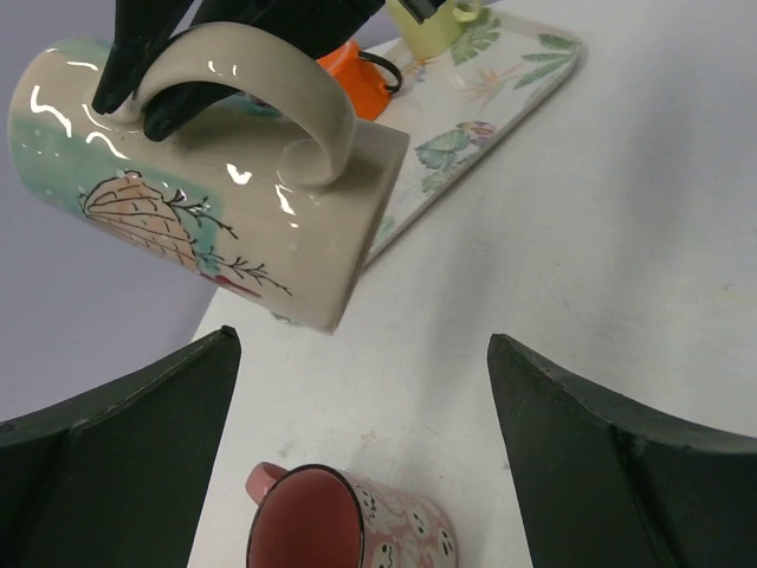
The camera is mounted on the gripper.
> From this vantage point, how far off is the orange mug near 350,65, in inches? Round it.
Depth: 23 in.
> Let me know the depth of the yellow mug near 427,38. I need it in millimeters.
Depth: 607 mm.
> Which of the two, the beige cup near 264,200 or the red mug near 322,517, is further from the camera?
The red mug is the farther one.
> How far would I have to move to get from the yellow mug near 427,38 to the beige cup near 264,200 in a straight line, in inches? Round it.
Best guess: 22 in.
